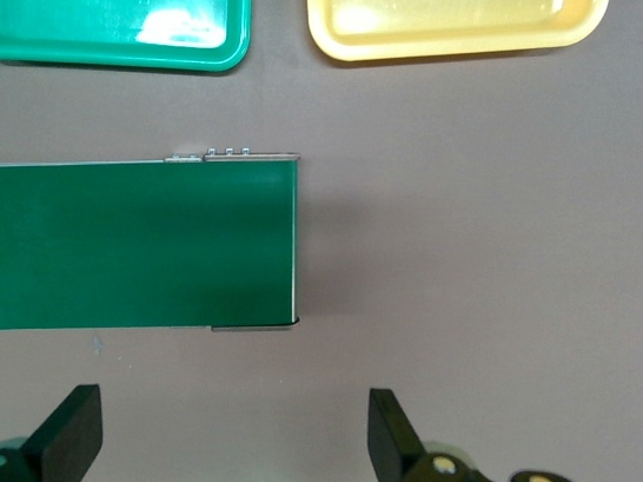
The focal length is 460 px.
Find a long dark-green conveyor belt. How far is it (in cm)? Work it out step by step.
Location: (91, 245)
Opposite edges: (92, 163), (94, 326)
Span in the image = √((94 − 92)² + (326 − 163)²) = 163 px
Real span ≈ 14.7 cm
Depth = focal length × real span / span in the image = 460 × 14.7 / 163 = 41.5 cm
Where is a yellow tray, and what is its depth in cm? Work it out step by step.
Location: (455, 2)
Opposite edges: (307, 5), (607, 5)
Span in the image = 607 − 307 = 300 px
Real span ≈ 26.3 cm
Depth = focal length × real span / span in the image = 460 × 26.3 / 300 = 40.3 cm
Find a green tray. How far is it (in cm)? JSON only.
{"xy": [103, 10], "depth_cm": 41.2}
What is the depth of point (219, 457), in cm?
53.4
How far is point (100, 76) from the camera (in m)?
0.43
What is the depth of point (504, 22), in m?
0.42
